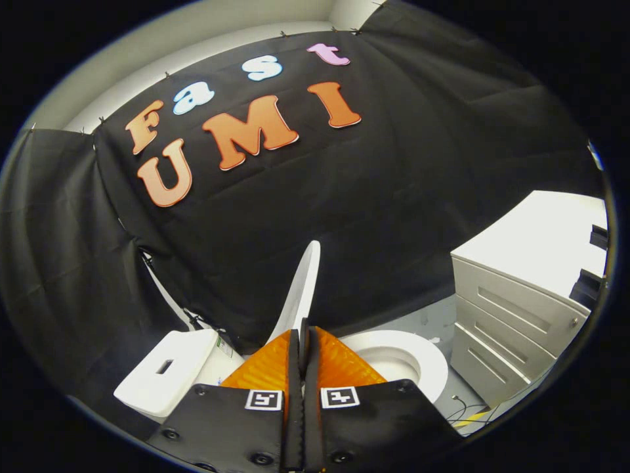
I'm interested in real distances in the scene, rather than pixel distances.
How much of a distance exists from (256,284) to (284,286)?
5.85 inches

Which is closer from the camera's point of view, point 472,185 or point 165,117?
point 165,117

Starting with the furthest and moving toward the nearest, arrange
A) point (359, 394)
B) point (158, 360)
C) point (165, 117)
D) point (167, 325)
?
point (167, 325), point (165, 117), point (158, 360), point (359, 394)

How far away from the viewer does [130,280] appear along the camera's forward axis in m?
0.84

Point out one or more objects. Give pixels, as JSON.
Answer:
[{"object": "grey floor", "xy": [434, 322]}, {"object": "white drawer cabinet", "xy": [506, 309]}, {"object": "white toilet lid", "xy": [301, 288]}, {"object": "tank", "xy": [165, 375]}]

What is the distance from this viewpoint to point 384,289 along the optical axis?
1123mm

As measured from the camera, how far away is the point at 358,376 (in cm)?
8.2

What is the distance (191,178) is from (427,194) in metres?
1.20

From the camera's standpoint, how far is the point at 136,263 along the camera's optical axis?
93.6 cm

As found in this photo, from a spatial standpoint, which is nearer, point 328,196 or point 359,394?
point 359,394

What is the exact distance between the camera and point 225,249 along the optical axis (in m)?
1.02

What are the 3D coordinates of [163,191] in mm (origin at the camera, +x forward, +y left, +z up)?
(913, 799, 286)

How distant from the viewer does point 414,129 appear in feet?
2.94

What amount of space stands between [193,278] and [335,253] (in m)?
0.86

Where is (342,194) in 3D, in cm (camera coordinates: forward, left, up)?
(96.3, -12.5, 21.9)

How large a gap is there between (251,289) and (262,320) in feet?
0.87

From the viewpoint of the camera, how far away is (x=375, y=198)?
3.209 ft

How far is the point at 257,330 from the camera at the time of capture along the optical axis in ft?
3.97
